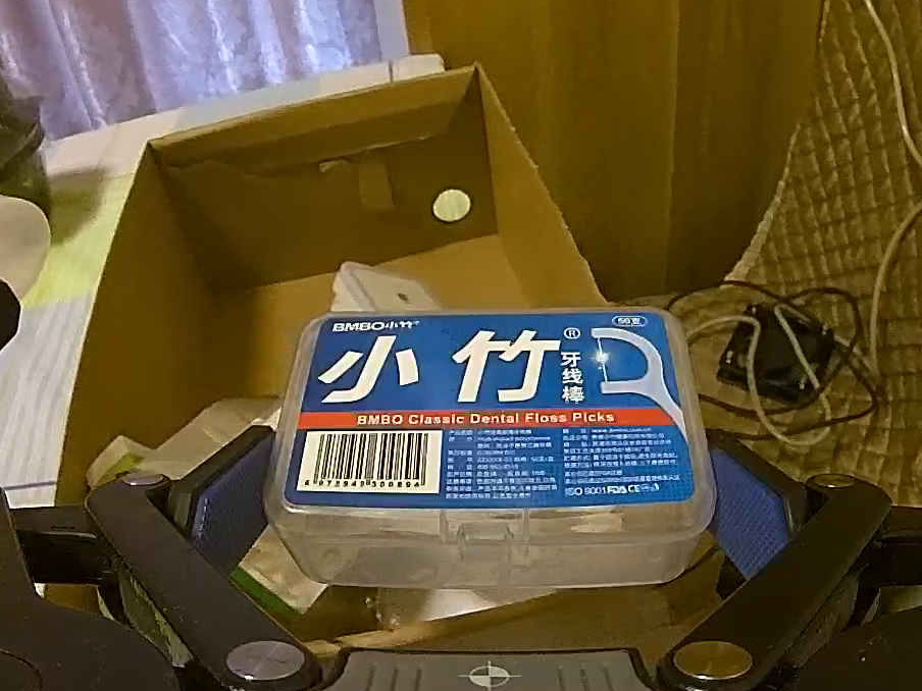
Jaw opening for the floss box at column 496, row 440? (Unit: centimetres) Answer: 7.2
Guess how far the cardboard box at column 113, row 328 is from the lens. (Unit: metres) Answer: 0.321
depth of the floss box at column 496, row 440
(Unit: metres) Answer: 0.124
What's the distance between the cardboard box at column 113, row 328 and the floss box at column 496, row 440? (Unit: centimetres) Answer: 26.4
